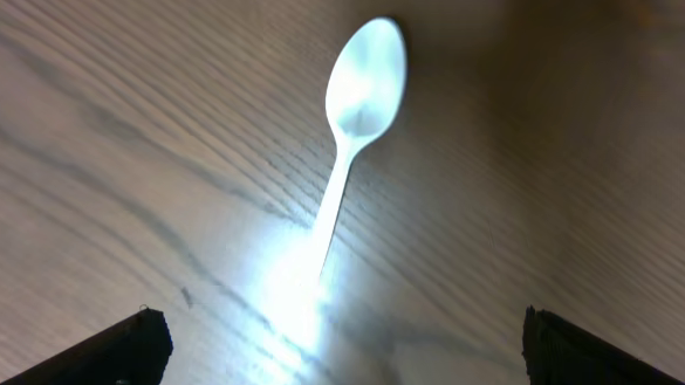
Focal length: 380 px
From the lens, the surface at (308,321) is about 0.232m away.
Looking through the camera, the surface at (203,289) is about 0.237m away.
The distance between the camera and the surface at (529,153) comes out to 0.200m.
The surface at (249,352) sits 0.241m from the camera.
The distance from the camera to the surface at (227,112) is 0.215m.
